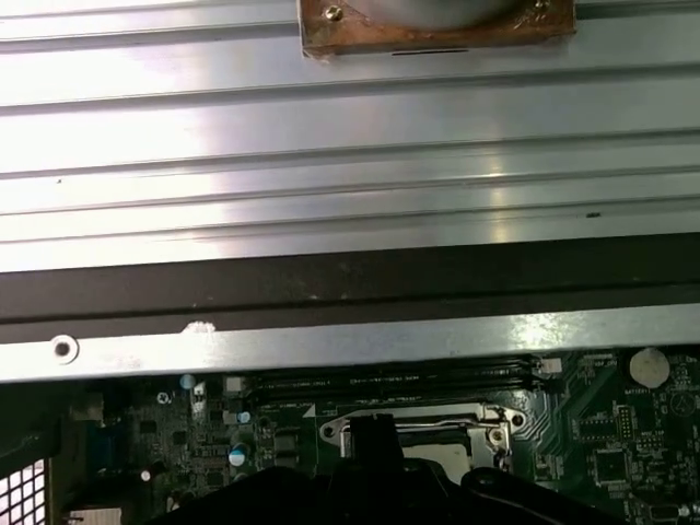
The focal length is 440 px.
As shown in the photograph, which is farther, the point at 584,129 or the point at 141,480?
the point at 584,129

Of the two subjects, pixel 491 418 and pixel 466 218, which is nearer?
pixel 491 418

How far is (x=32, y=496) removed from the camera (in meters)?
0.171

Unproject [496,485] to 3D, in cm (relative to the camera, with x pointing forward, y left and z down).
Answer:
(10.5, -3.6, 5.3)

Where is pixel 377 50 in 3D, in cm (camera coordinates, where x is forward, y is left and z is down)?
(25.0, -1.7, -12.5)

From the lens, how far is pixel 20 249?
0.245 meters

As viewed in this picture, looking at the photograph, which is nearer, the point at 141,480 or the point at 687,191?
the point at 141,480

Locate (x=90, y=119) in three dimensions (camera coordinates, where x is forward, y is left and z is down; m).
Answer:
(0.250, 0.150, -0.086)

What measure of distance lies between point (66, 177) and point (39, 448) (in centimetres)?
15.0

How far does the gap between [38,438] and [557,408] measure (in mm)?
235

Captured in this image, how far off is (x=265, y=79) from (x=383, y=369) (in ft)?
0.578

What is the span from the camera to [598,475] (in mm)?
214

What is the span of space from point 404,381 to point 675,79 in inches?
9.30

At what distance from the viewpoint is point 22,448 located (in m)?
0.166

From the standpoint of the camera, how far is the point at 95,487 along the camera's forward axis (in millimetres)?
201

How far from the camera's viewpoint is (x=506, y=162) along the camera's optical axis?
0.827ft

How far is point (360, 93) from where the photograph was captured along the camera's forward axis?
0.825 ft

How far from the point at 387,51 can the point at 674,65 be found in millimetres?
168

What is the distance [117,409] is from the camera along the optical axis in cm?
20.7

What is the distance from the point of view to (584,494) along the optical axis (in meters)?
0.213

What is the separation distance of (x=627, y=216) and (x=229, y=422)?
9.87 inches
